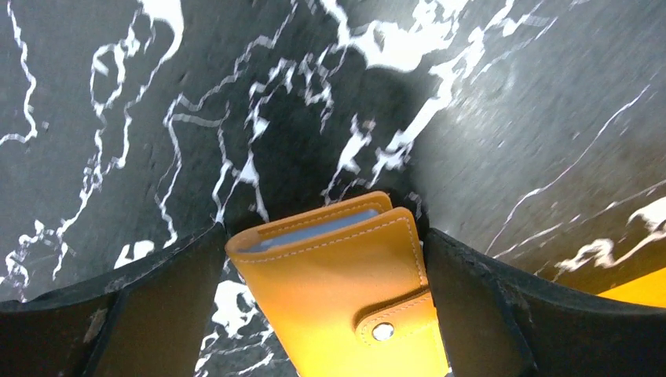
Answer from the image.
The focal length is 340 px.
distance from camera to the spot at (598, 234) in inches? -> Approx. 5.9 inches
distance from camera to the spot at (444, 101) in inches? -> Approx. 4.9 inches
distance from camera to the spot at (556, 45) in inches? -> Approx. 4.5 inches
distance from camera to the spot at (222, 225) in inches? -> Approx. 5.6 inches
